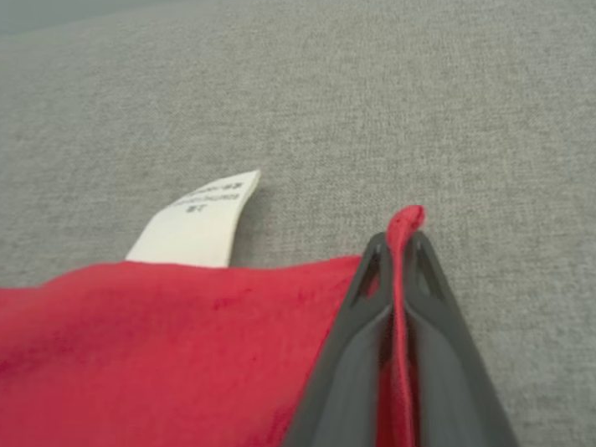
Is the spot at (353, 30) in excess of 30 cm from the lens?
No.
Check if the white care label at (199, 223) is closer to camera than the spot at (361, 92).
Yes.
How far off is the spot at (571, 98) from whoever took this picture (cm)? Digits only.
11.4
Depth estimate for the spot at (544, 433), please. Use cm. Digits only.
7.1
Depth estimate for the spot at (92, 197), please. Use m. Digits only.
0.147
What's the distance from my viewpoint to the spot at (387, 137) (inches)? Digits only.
5.0
